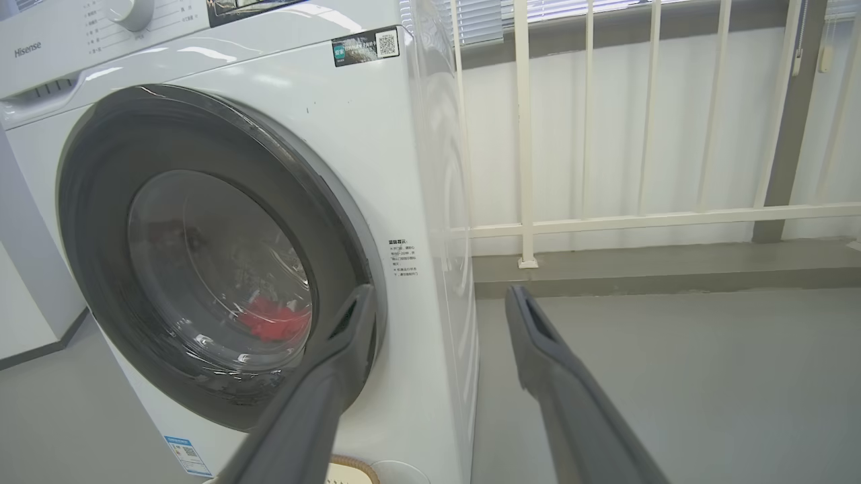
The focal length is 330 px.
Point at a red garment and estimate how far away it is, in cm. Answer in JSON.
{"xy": [276, 323], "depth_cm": 56.6}
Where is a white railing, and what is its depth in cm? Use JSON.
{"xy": [527, 229], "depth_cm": 131.1}
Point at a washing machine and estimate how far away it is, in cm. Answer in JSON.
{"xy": [231, 128], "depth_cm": 32.0}
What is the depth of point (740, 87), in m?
1.061
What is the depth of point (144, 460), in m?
0.764
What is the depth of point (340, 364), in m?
0.079
